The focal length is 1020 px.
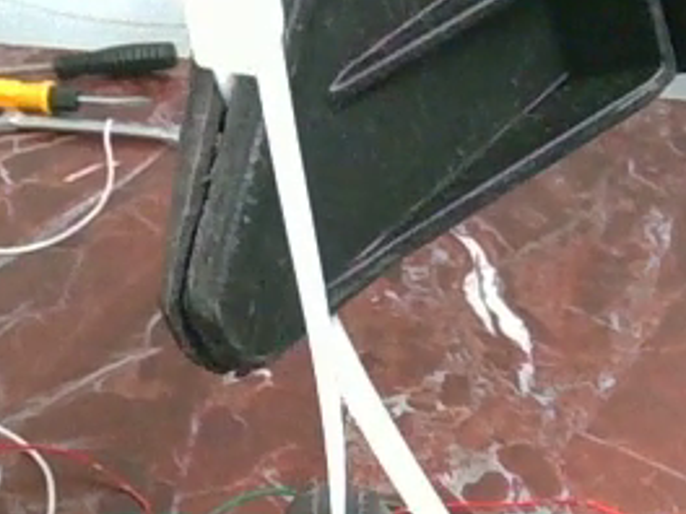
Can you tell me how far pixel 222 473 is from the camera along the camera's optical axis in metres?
0.371

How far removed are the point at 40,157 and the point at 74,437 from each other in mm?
219

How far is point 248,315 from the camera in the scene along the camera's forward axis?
0.409 ft

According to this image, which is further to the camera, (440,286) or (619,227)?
(619,227)

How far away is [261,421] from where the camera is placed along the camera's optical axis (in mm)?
393

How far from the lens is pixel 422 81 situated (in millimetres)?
139

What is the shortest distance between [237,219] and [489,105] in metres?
0.045

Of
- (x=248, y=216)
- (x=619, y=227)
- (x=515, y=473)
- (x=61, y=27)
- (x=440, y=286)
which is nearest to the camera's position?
(x=248, y=216)

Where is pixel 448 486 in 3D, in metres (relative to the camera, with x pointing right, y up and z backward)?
(0.038, -0.084, -0.365)

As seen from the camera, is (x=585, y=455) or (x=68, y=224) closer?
(x=585, y=455)

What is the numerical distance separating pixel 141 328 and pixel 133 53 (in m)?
0.240

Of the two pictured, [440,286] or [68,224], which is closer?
[440,286]

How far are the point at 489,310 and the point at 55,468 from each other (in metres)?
0.194

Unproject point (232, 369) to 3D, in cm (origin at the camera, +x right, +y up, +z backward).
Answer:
(-1.4, -1.5, -12.9)

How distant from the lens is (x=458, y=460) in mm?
375

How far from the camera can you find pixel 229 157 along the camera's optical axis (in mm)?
126

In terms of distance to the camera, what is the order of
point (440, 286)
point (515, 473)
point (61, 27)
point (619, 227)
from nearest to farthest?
1. point (515, 473)
2. point (440, 286)
3. point (619, 227)
4. point (61, 27)

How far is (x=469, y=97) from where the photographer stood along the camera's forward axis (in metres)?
0.145

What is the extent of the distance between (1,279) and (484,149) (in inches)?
14.53

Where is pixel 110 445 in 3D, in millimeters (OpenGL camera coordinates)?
(-89, -72, -383)

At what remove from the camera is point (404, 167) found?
0.139m

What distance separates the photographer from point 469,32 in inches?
5.67
